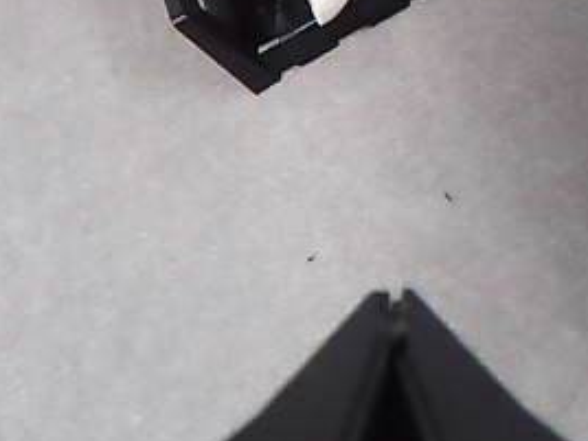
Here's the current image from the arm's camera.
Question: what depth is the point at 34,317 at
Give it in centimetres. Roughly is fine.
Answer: 54 centimetres

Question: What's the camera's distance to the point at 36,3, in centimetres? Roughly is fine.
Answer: 62 centimetres

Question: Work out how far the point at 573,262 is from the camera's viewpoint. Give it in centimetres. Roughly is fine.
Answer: 42 centimetres

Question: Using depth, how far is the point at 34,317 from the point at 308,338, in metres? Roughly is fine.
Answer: 0.16 metres

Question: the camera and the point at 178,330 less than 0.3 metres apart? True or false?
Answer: False

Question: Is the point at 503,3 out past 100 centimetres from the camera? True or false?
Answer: False

